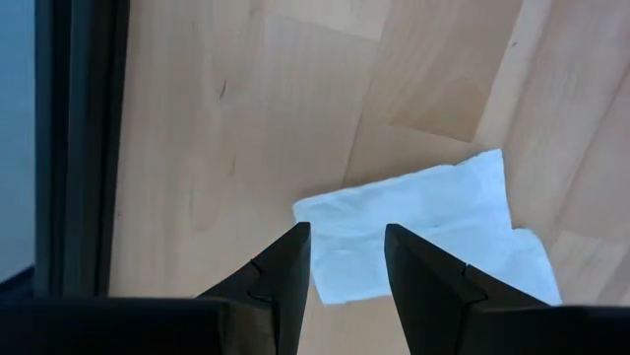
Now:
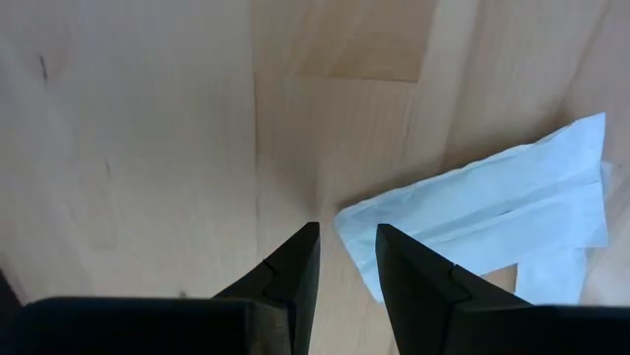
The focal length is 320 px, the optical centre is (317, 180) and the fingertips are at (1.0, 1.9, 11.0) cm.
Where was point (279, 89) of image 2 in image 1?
[374, 130]
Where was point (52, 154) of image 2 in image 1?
[199, 152]
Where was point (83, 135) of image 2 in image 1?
[227, 142]
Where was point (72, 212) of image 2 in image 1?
[191, 198]
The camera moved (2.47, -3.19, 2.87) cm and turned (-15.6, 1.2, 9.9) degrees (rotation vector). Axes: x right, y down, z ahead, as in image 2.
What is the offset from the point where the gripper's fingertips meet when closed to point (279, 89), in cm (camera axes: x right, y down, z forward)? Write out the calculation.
Match in image 1: (374, 130)
Lens distortion: small
Corrected for the turn = (374, 130) rotated by (15.6, -1.2, -9.9) degrees = (354, 25)
Parallax in x = 354 - 279 = 75 px
Pixels from centre = 354 - 317 = 37 px
Depth = (focal length * move right - pixels from centre * move ahead) / parallax = (320 * 2.47 - 37 * 2.87) / 75 = (790.4 - 106.19) / 75 = 684.21 / 75 = 9.1 cm
Right of the camera = (x - centre x) * depth / focal length = (279 - 317) * 9.1 / 320 = -1.1 cm
Down from the camera = (y - centre y) * depth / focal length = (89 - 180) * 9.1 / 320 = -2.6 cm
From the fingertips = (right, down, depth) - fingertips = (-1.1, -2.6, 9.1) - (1.0, 1.9, 11.0) = (-2.1, -4.5, -1.9) cm
If I closed now, would that point be between the fingertips? no
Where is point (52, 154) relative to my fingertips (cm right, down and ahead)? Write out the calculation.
Match in image 1: (199, 152)
Lens distortion: small
Corrected for the turn = (199, 152) rotated by (15.6, -1.2, -9.9) degrees = (174, 83)
Parallax in x = 174 - 52 = 122 px
Pixels from centre = 174 - 317 = -143 px
Depth = (focal length * move right - pixels from centre * move ahead) / parallax = (320 * 2.47 - (-143) * 2.87) / 122 = (790.4 - (-410.41)) / 122 = 1200.81 / 122 = 9.8 cm
Right of the camera ~ -8.3 cm
Down from the camera ~ -0.8 cm
From the fingertips = (right, down, depth) - fingertips = (-8.3, -0.8, 9.8) - (1.0, 1.9, 11.0) = (-9.3, -2.7, -1.2) cm
If I closed now, would that point be between the fingertips? no
